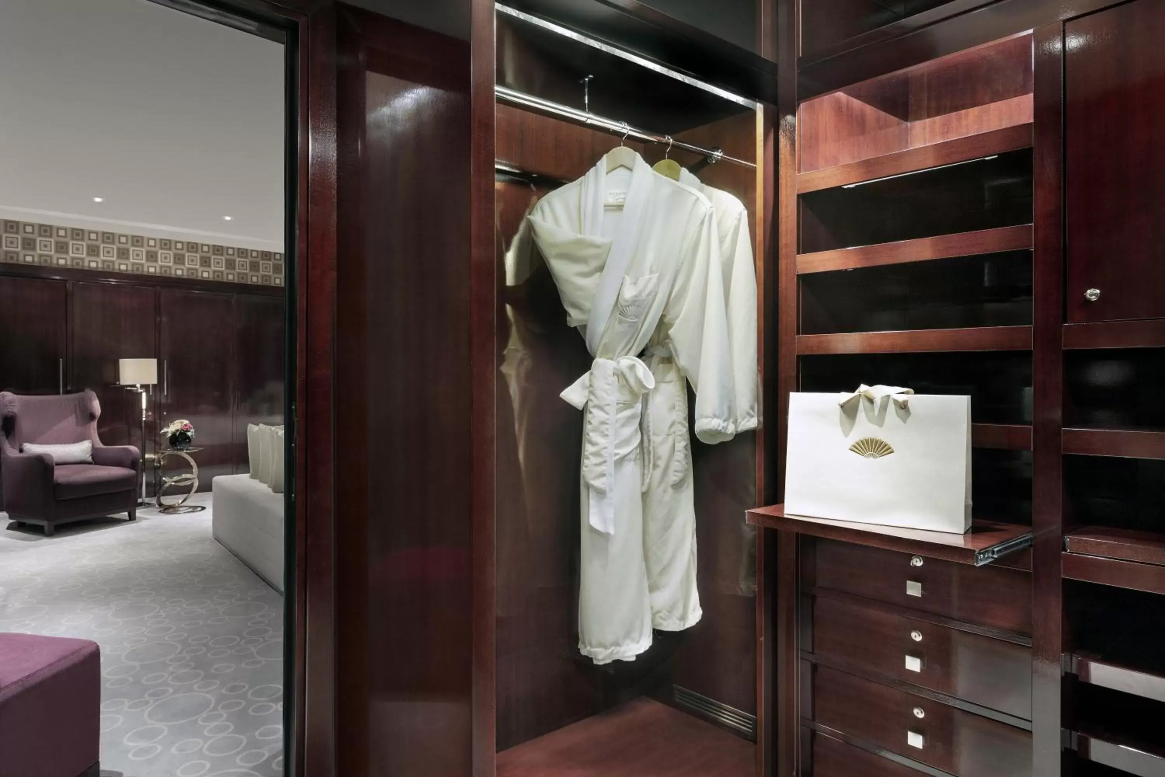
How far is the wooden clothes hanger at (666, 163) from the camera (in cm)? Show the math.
Endpoints: (670, 137), (656, 172)
Physical size ≈ 11.8 cm
Size in pixels = sqrt((670 - 656)^2 + (172 - 137)^2) = 38 px
Focal length ≈ 640 px
Depth = focal length * physical size / size in pixels = 640 * 11.8 / 38 = 198.7 cm
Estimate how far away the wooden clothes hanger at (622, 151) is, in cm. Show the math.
Endpoints: (630, 127), (607, 173)
Physical size ≈ 15.0 cm
Size in pixels = sqrt((630 - 607)^2 + (173 - 127)^2) = 51 px
Depth = focal length * physical size / size in pixels = 640 * 15.0 / 51 = 188.2 cm
